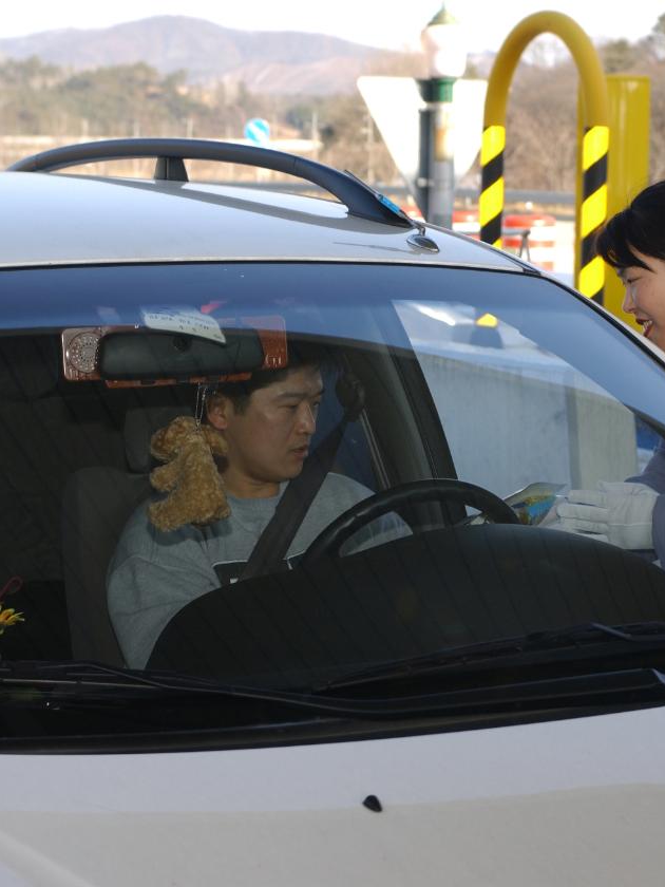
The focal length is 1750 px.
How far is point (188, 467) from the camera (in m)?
2.88
